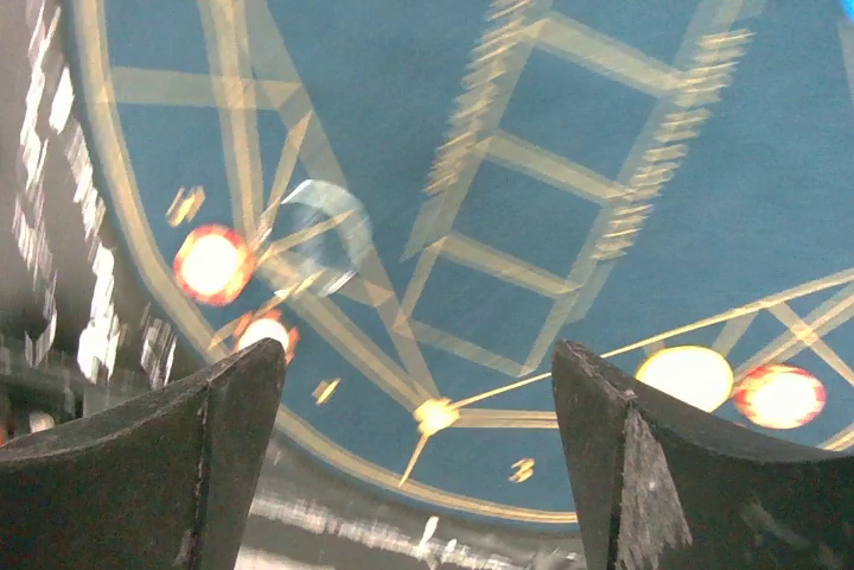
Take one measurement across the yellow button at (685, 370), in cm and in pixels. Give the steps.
True size ≈ 5.7 cm
Edge pixels: (651, 354), (730, 391)
Apparent size = sqrt((730 - 651)^2 + (391 - 354)^2) = 87 px
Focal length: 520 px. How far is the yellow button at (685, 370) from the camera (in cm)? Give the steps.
Distance from the camera = focal length * true size / apparent size = 520 * 5.7 / 87 = 34.1 cm
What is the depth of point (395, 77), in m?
0.28
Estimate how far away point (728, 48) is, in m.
0.26
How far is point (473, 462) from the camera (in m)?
0.36
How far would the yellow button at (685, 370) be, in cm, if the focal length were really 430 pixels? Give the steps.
Distance from the camera = focal length * true size / apparent size = 430 * 5.7 / 87 = 28.2 cm
